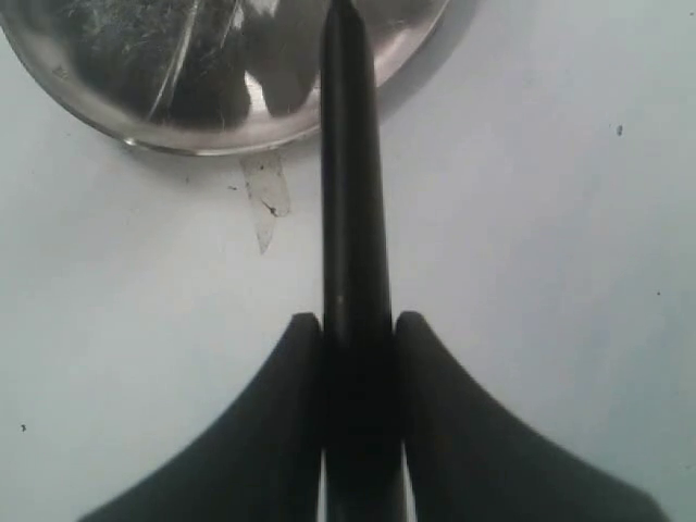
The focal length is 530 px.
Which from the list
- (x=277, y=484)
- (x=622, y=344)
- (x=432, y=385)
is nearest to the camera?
(x=277, y=484)

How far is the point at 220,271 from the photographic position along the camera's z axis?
0.948 ft

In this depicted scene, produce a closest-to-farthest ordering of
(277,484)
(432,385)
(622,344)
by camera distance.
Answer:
(277,484)
(432,385)
(622,344)

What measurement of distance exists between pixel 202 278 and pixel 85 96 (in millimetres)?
116

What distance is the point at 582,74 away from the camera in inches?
10.99

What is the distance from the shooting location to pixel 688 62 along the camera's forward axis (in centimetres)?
27.3

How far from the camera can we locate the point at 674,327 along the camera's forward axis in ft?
0.845

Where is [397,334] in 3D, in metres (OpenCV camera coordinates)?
(0.010, 0.020, 0.107)

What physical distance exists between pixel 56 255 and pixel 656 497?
1.077 feet

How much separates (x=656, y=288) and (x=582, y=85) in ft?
0.355

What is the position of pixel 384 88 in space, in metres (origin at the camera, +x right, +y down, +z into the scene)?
(0.020, -0.079, 0.291)

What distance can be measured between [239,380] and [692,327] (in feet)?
0.731

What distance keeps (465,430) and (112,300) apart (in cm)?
26.3

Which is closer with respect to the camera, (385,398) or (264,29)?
(385,398)

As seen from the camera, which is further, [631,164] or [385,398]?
[631,164]

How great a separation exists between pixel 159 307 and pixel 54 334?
61 millimetres

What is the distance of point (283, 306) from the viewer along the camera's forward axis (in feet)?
0.925

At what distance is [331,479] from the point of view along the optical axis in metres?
0.064

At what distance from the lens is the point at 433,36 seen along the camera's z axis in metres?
0.291

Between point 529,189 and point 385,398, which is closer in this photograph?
point 385,398

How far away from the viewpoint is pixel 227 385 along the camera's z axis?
0.918 ft

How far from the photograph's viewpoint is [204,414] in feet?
0.916

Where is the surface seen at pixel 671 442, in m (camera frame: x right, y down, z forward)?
(0.151, 0.097, 0.251)
